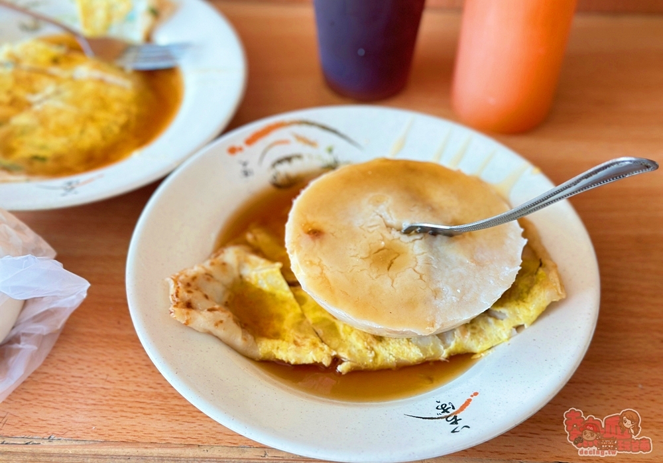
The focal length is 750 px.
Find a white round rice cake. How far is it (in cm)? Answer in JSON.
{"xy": [393, 260], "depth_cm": 34.1}
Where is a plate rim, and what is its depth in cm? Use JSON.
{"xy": [298, 446], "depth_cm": 29.9}
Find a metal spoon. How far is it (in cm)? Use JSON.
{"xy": [549, 197], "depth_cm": 31.3}
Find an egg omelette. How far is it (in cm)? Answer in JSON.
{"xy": [319, 337], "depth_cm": 35.5}
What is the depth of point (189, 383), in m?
0.31
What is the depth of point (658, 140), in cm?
46.7
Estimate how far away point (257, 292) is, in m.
0.37
